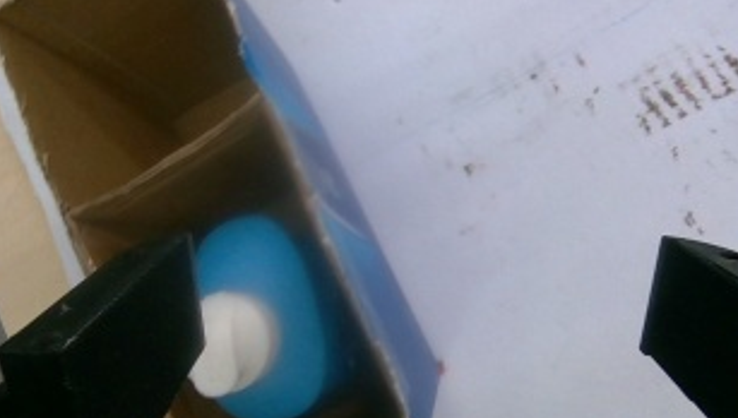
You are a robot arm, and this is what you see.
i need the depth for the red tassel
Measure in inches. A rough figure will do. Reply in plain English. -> The camera can't see the red tassel from here.
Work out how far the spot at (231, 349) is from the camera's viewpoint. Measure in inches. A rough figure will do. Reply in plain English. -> 6 in.
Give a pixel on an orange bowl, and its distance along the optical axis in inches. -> No orange bowl in view, so I can't say.
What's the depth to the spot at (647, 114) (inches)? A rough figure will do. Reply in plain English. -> Roughly 14 in from the viewpoint.
